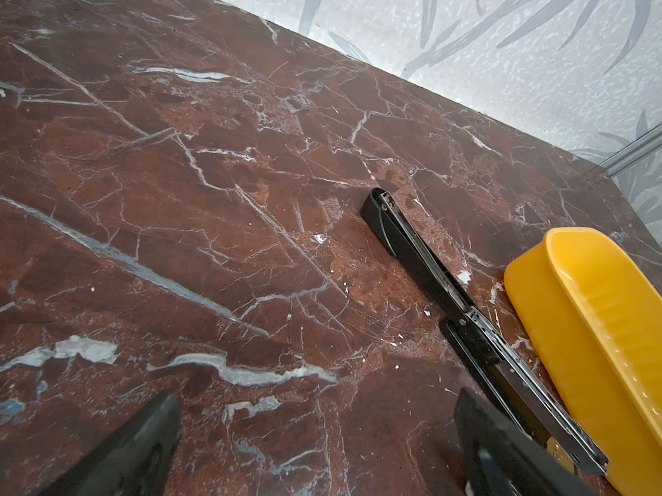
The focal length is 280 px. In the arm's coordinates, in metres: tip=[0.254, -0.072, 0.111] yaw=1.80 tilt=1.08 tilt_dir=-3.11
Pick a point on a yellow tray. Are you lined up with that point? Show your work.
Yellow tray: pixel (636, 350)
Where the gripper would land if lowered vertically: (255, 423)
Gap right in the picture ≈ 0.431 m
Gap up in the picture ≈ 0.071 m
Picture right, in the arm's axes = (cos(yaw), sin(yaw)) = (cos(1.80), sin(1.80)) = (-0.227, 0.974)
Picture up, in the arm's axes = (-sin(yaw), cos(yaw)) = (-0.974, -0.227)
Move = gap right * picture right + gap up * picture up = 0.431 * (-0.227, 0.974) + 0.071 * (-0.974, -0.227) = (-0.167, 0.404) m
Goal = tip + move = (0.254, -0.072) + (-0.167, 0.404) = (0.087, 0.332) m
Distance to move = sqrt((-0.167)^2 + 0.404^2) = 0.437 m
Lined up (within 0.02 m)? 0.437 >= 0.02, so no
